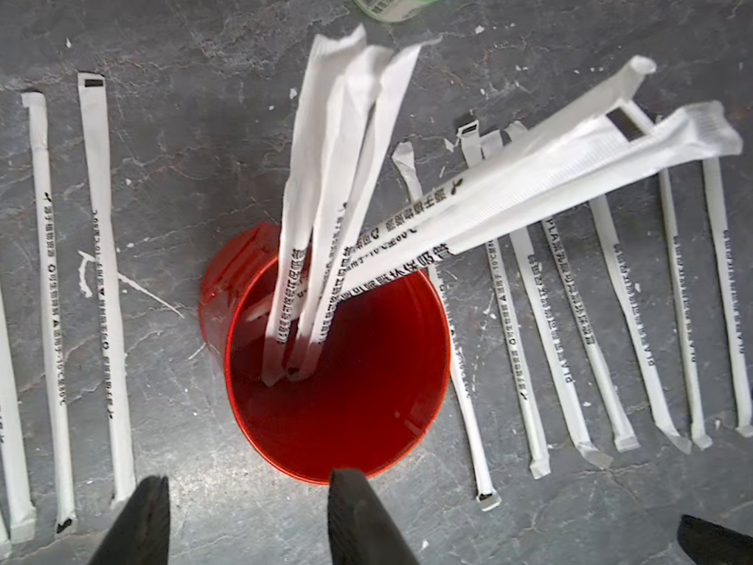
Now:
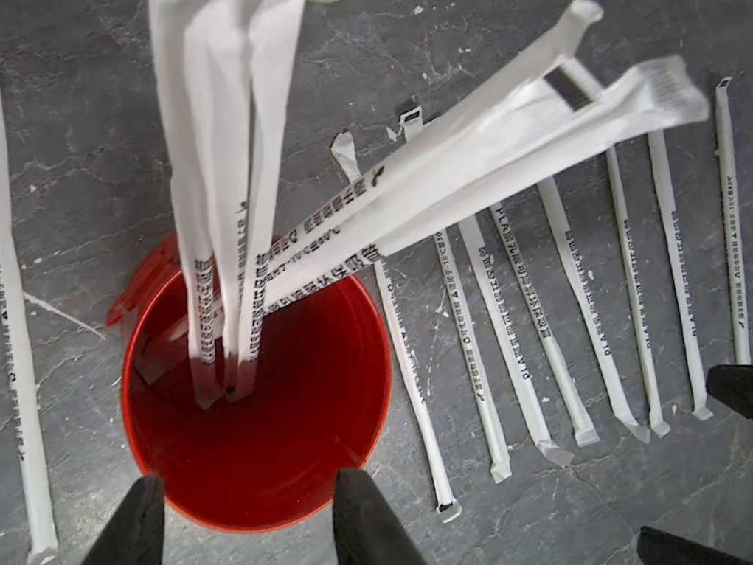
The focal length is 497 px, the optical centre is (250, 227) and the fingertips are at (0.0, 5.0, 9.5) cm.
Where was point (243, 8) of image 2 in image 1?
[377, 60]
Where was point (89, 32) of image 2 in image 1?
[182, 45]
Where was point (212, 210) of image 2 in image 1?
[319, 208]
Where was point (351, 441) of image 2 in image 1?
[412, 417]
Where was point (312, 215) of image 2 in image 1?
[394, 216]
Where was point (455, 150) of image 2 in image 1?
[525, 168]
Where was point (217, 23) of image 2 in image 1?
[356, 70]
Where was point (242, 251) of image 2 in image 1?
[334, 244]
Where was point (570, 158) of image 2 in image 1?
[623, 179]
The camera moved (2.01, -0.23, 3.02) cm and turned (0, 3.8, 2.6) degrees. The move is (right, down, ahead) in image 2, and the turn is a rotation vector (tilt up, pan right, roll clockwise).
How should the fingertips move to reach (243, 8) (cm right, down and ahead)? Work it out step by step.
In image 1: (377, 60)
Lens distortion: small
With the camera's turn undone = (377, 60) rotated by (0, -3.8, -2.6) degrees = (335, 58)
Shift in x = 335 - 243 = 92 px
Pixels from centre = 335 - 250 = 85 px
Depth = (focal length × move right - pixels from centre × move ahead) / shift = (497 × 2.01 - 85 × 3.02) / 92 = (998.97 - 256.7) / 92 = 742.27 / 92 = 8.1 cm
Right of the camera ≈ -0.1 cm
Down from the camera ≈ -3.3 cm
Offset = (right, down, depth) - fingertips = (-0.1, -3.3, 8.1) - (0.0, 5.0, 9.5) = (-0.1, -8.3, -1.4) cm
Would closing now pinch that exact spot? no
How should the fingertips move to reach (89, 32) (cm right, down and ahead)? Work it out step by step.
In image 1: (182, 45)
Lens distortion: small
With the camera's turn undone = (182, 45) rotated by (0, -3.8, -2.6) degrees = (140, 47)
Shift in x = 140 - 89 = 51 px
Pixels from centre = 140 - 250 = -110 px
Depth = (focal length × move right - pixels from centre × move ahead) / shift = (497 × 2.01 - (-110) × 3.02) / 51 = (998.97 - (-332.2)) / 51 = 1331.17 / 51 = 26.1 cm
Right of the camera ≈ -8.5 cm
Down from the camera ≈ -9.6 cm
Offset = (right, down, depth) - fingertips = (-8.5, -9.6, 26.1) - (0.0, 5.0, 9.5) = (-8.5, -14.6, 16.6) cm
Would closing now pinch that exact spot? no
